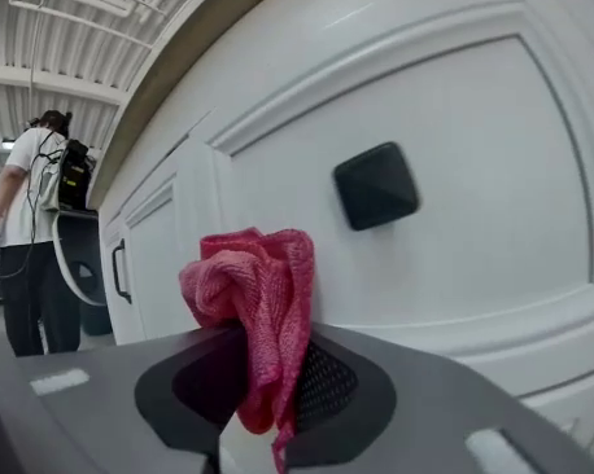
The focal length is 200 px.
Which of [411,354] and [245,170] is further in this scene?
[245,170]

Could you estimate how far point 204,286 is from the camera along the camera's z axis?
92 mm

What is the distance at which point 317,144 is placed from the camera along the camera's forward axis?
4.03 inches

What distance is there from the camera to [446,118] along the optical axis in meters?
0.069

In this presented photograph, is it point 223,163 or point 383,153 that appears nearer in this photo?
point 383,153

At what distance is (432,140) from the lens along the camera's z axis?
74 millimetres

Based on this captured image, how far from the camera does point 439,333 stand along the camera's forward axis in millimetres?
79

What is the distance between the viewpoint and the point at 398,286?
0.089 m

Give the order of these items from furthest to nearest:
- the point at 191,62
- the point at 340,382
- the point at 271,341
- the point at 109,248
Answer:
the point at 109,248, the point at 191,62, the point at 271,341, the point at 340,382

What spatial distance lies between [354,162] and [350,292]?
0.065 metres

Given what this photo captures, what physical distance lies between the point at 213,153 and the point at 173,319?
0.212 meters

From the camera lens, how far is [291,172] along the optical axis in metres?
0.113

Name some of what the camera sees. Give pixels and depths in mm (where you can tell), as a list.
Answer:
- cloth [252, 302]: 91 mm
- knob [376, 185]: 76 mm
- person [36, 237]

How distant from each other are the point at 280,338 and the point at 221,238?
0.064 metres

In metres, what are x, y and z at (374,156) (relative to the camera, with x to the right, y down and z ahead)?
(0.032, -0.033, 0.074)

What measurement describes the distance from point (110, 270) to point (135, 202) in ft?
1.075

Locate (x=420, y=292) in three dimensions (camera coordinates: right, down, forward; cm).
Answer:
(5.8, 2.6, 8.4)

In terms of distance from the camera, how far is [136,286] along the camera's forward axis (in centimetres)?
28.1
